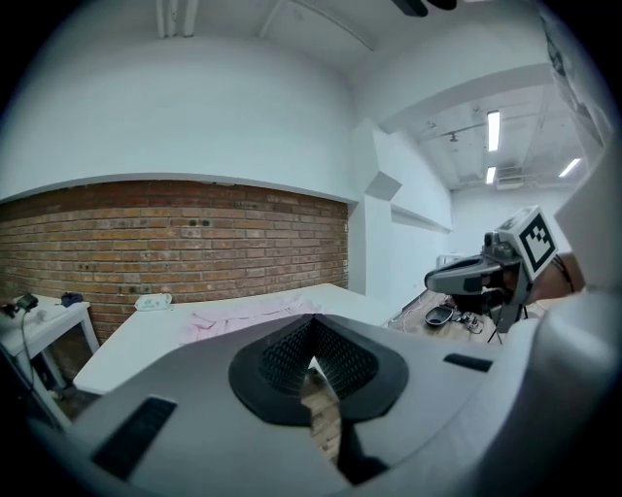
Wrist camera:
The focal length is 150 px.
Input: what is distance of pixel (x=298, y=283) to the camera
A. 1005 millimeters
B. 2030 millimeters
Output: A
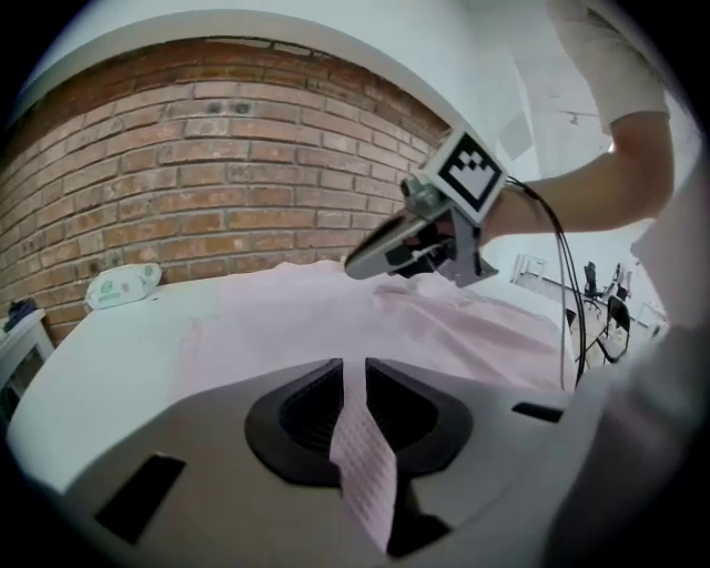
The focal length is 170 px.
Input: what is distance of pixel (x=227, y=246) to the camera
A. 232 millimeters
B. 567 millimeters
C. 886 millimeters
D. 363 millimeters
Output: D
